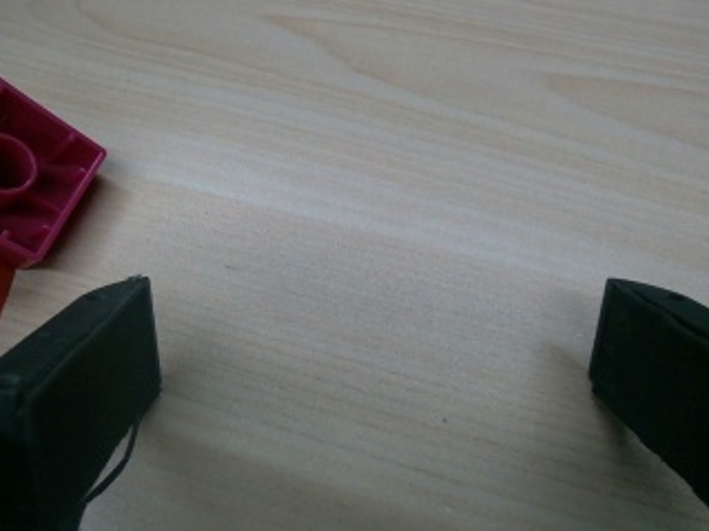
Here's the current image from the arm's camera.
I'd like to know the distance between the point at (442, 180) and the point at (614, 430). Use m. 0.068 meters
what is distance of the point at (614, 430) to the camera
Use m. 0.097 meters
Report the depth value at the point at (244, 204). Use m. 0.119 meters
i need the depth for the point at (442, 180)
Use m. 0.125 meters
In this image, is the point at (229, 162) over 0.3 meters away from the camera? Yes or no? no
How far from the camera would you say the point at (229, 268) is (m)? 0.111 meters
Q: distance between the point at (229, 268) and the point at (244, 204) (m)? 0.018 meters
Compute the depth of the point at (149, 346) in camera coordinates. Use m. 0.078 meters
